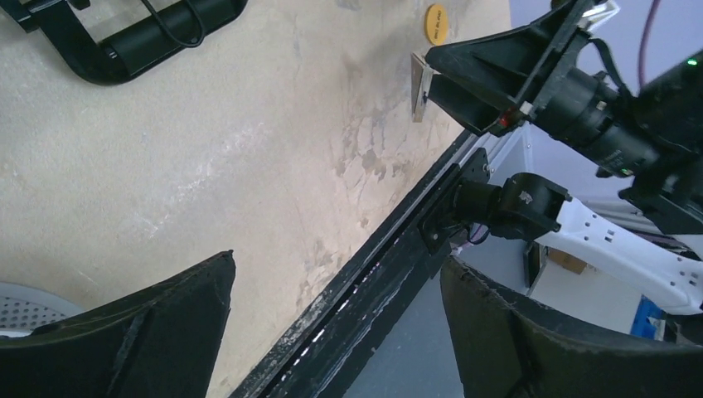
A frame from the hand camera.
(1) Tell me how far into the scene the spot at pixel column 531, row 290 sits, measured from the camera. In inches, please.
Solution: 37.6in
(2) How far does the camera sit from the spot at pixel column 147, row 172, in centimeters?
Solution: 25.3cm
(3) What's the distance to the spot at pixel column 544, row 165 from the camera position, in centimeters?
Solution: 77.5cm
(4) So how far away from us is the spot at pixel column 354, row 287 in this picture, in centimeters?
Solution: 44.4cm
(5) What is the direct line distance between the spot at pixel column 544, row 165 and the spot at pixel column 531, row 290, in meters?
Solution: 0.372m
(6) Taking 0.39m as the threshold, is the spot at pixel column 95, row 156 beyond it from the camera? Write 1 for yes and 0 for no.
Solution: 0
